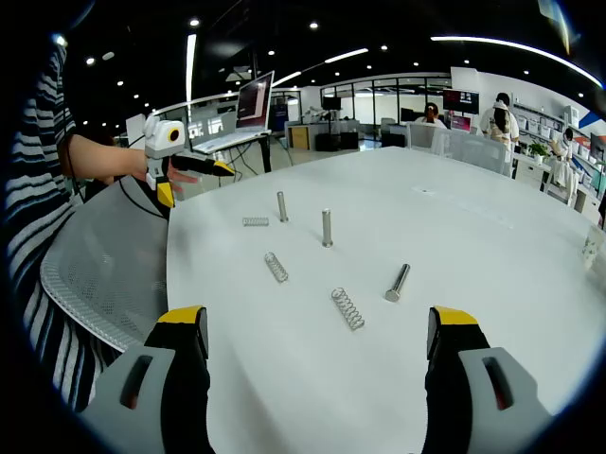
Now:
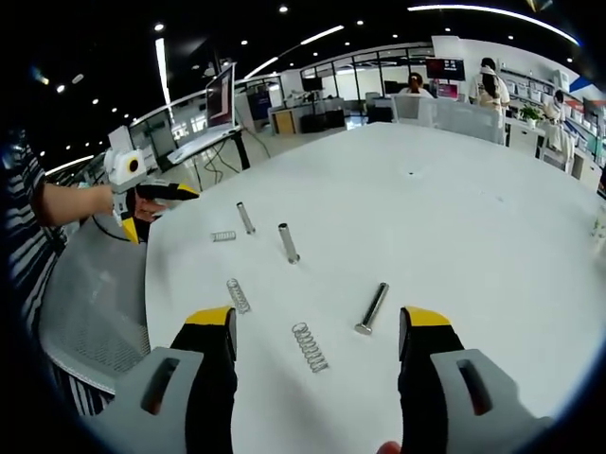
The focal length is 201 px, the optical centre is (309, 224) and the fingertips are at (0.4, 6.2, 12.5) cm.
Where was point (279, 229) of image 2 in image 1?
[322, 215]
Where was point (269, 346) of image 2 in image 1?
[310, 308]
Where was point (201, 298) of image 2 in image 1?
[232, 272]
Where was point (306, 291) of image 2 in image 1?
[340, 267]
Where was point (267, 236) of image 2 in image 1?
[300, 225]
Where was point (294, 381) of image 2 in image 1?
[334, 338]
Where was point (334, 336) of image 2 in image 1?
[367, 301]
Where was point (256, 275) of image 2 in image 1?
[292, 253]
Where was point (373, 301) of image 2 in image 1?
[398, 275]
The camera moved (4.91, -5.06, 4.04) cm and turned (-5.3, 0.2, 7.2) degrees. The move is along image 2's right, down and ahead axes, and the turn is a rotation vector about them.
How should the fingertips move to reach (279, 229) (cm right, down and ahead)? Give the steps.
In image 1: (322, 215)
Lens distortion: small
With the camera's turn undone = (322, 215) rotated by (5.3, -0.2, -7.2) degrees = (319, 195)
Disparity in x = 319 - 279 = 40 px
Pixels from centre = 319 - 309 = 10 px
Depth = (focal length * move right - pixels from centre * move ahead) / disparity = (201 * 4.91 - 10 * 4.04) / 40 = (986.91 - 40.4) / 40 = 946.51 / 40 = 23.7 cm
Right of the camera = (x - centre x) * depth / focal length = (279 - 309) * 23.7 / 201 = -3.5 cm
Down from the camera = (y - centre y) * depth / focal length = (229 - 224) * 23.7 / 201 = 0.6 cm
From the fingertips = (right, down, depth) - fingertips = (-3.5, 0.6, 23.7) - (0.4, 6.2, 12.5) = (-3.9, -5.6, 11.2) cm
Between the fingers? no
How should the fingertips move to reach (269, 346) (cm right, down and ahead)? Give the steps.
In image 1: (310, 308)
Lens distortion: too large to triangulate
Depth by eye ≈ 17.2 cm
Right of the camera ≈ -4.1 cm
Down from the camera ≈ 12.3 cm
From the fingertips = (right, down, depth) - fingertips = (-4.1, 12.3, 17.2) - (0.4, 6.2, 12.5) = (-4.5, 6.1, 4.7) cm
Between the fingers? no
